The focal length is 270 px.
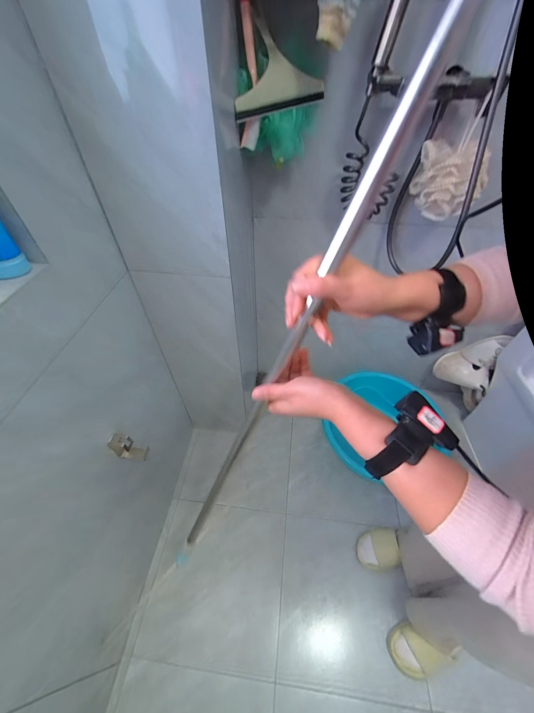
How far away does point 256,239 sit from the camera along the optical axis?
914mm

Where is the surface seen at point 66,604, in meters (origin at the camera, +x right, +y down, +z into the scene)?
(-0.383, 0.474, 0.524)

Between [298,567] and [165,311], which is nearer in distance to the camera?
[165,311]

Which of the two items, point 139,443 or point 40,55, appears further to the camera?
point 139,443

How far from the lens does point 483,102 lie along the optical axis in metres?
0.55

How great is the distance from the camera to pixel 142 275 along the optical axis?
2.071 ft

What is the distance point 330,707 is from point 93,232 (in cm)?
123.9

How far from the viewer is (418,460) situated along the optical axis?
0.28 metres

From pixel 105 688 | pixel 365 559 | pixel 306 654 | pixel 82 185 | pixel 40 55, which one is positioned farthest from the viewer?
pixel 365 559

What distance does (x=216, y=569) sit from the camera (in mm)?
873

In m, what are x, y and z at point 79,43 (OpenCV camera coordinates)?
(-0.253, -0.421, 0.370)

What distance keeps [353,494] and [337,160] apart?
1092mm

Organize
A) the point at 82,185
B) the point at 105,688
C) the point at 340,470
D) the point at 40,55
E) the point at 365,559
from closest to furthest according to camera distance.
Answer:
the point at 40,55 → the point at 82,185 → the point at 105,688 → the point at 365,559 → the point at 340,470

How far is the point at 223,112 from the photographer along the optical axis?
52.6 cm

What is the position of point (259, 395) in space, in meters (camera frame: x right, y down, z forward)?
(-0.010, 0.053, 0.369)

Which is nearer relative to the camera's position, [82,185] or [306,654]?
[82,185]

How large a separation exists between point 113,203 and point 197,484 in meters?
1.00

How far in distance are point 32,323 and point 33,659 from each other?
559 millimetres

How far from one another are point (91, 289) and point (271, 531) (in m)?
0.92

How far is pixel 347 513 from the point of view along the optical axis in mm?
990

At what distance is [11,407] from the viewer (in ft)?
1.28

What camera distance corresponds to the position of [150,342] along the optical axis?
2.502 ft

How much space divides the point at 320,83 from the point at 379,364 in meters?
0.99
